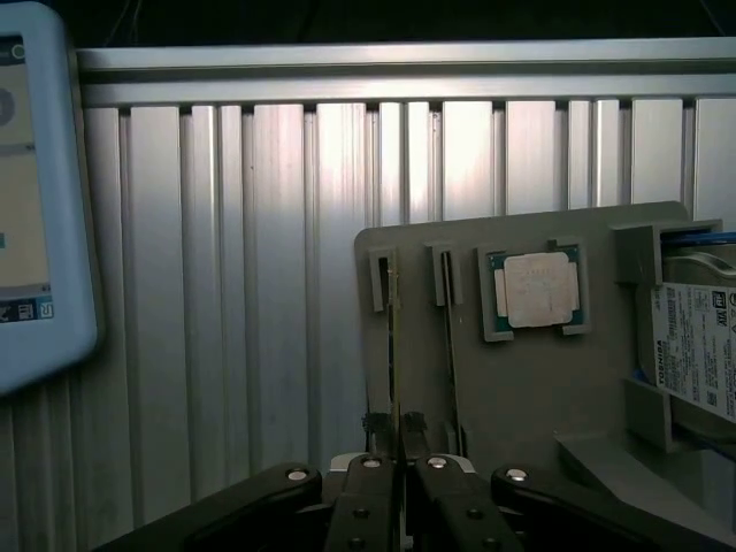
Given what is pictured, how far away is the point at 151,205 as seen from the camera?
289 mm

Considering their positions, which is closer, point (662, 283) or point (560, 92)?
point (662, 283)

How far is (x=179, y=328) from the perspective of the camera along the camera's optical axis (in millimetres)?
292

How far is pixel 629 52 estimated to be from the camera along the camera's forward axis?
0.278 metres

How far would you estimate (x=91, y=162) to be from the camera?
0.947 ft

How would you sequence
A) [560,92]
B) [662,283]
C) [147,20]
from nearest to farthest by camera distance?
[662,283]
[560,92]
[147,20]

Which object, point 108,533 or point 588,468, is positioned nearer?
point 588,468

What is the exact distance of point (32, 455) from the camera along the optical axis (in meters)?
0.297

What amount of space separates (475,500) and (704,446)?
218 millimetres

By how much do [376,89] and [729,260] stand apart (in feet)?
0.686

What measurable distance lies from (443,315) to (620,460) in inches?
4.98

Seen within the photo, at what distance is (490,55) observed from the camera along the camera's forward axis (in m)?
0.280

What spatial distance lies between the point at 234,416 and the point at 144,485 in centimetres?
7.7

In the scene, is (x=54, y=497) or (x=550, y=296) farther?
(x=54, y=497)

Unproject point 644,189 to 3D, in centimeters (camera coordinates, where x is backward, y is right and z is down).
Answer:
(-28.2, 17.4, -5.8)

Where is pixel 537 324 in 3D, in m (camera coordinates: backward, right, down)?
(-0.267, 0.101, 0.025)

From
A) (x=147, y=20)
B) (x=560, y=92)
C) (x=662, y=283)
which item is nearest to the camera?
(x=662, y=283)

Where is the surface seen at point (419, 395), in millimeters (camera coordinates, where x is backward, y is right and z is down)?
(-280, 32, 70)

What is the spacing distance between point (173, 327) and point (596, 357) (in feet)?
0.879

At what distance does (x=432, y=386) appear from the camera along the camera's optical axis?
0.918ft

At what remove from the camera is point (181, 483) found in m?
0.295

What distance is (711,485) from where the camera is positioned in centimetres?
28.6

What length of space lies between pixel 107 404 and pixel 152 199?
0.450ft
